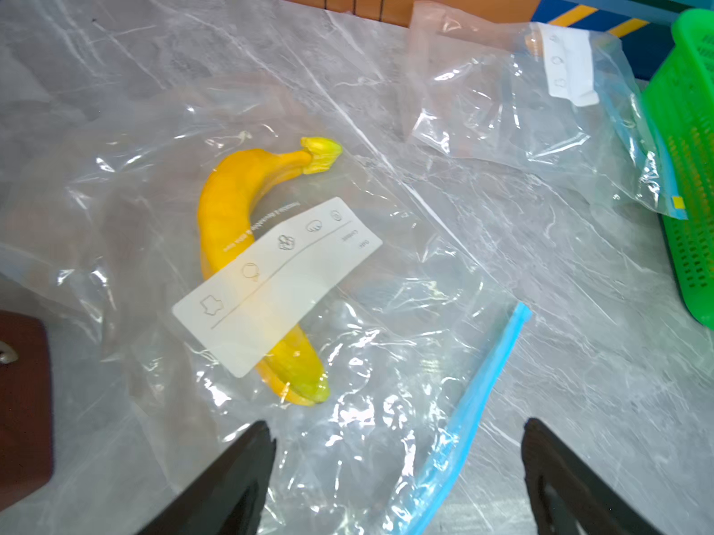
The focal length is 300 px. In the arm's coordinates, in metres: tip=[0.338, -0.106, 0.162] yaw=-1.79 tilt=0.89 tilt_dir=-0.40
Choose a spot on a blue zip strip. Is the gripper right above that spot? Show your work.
Blue zip strip: pixel (480, 372)
Where the gripper would land: (358, 415)
Offset right in the picture ≈ 0.101 m
Offset up in the picture ≈ 0.030 m
Picture right, in the arm's axes = (cos(yaw), sin(yaw)) = (cos(-1.79), sin(-1.79)) = (-0.217, -0.976)
Picture up, in the arm's axes = (-sin(yaw), cos(yaw)) = (0.976, -0.217)
Move = offset right · picture right + offset up · picture up = 0.101 · (-0.217, -0.976) + 0.030 · (0.976, -0.217) = (0.007, -0.105) m
Target = tip + move = (0.338, -0.106) + (0.007, -0.105) = (0.345, -0.211) m
Distance to move = √(0.007² + (-0.105)²) = 0.105 m
Lined up (within 0.02 m)? 0.105 ≥ 0.02, so no
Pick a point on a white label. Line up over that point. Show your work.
White label: pixel (276, 280)
Where the gripper would land: (358, 415)
Offset right in the picture ≈ -0.059 m
Offset up in the picture ≈ 0.074 m
Picture right, in the arm's axes = (cos(yaw), sin(yaw)) = (cos(-1.79), sin(-1.79)) = (-0.217, -0.976)
Picture up, in the arm's axes = (-sin(yaw), cos(yaw)) = (0.976, -0.217)
Move = offset right · picture right + offset up · picture up = -0.059 · (-0.217, -0.976) + 0.074 · (0.976, -0.217) = (0.085, 0.042) m
Target = tip + move = (0.338, -0.106) + (0.085, 0.042) = (0.423, -0.064) m
Distance to move = √(0.085² + 0.042²) = 0.095 m
Lined up before moving (within 0.02 m)? 0.095 ≥ 0.02, so no
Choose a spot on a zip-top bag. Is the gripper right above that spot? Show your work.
Zip-top bag: pixel (374, 289)
Where the gripper would land: (358, 415)
Offset right in the picture ≈ 0.009 m
Offset up in the picture ≈ 0.094 m
Picture right, in the arm's axes = (cos(yaw), sin(yaw)) = (cos(-1.79), sin(-1.79)) = (-0.217, -0.976)
Picture up, in the arm's axes = (-sin(yaw), cos(yaw)) = (0.976, -0.217)
Move = offset right · picture right + offset up · picture up = 0.009 · (-0.217, -0.976) + 0.094 · (0.976, -0.217) = (0.090, -0.029) m
Target = tip + move = (0.338, -0.106) + (0.090, -0.029) = (0.428, -0.135) m
Distance to move = √(0.090² + (-0.029)²) = 0.095 m
Lined up (within 0.02 m)? 0.095 ≥ 0.02, so no
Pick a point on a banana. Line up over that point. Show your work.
Banana: pixel (229, 201)
Where the gripper would land: (358, 415)
Offset right in the picture ≈ -0.099 m
Offset up in the picture ≈ 0.128 m
Picture right, in the arm's axes = (cos(yaw), sin(yaw)) = (cos(-1.79), sin(-1.79)) = (-0.217, -0.976)
Picture up, in the arm's axes = (-sin(yaw), cos(yaw)) = (0.976, -0.217)
Move = offset right · picture right + offset up · picture up = -0.099 · (-0.217, -0.976) + 0.128 · (0.976, -0.217) = (0.146, 0.069) m
Target = tip + move = (0.338, -0.106) + (0.146, 0.069) = (0.484, -0.037) m
Distance to move = √(0.146² + 0.069²) = 0.161 m
Lined up before moving (within 0.02 m)? 0.161 ≥ 0.02, so no
